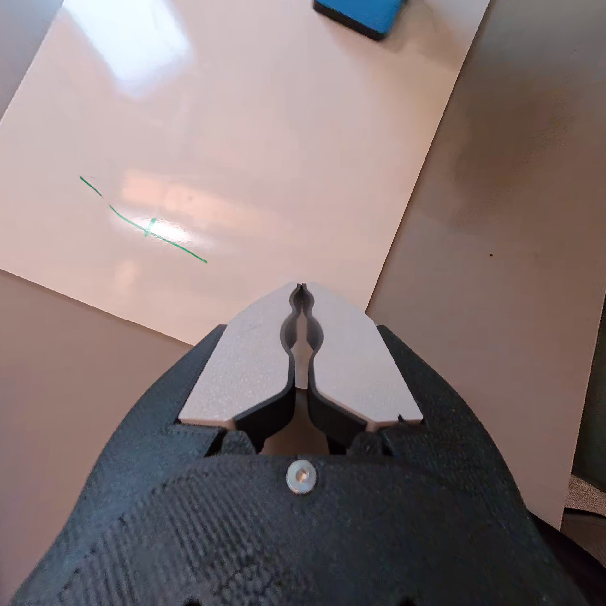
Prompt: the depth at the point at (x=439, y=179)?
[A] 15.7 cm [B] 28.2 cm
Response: A

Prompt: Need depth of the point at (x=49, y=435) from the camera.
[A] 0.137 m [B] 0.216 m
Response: A

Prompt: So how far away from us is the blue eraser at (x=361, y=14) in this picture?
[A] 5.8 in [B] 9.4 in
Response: A

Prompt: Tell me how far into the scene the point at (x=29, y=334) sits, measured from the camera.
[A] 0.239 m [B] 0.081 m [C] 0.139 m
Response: C

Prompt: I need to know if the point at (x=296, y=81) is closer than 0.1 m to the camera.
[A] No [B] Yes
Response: A

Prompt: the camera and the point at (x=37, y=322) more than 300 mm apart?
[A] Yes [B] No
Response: B

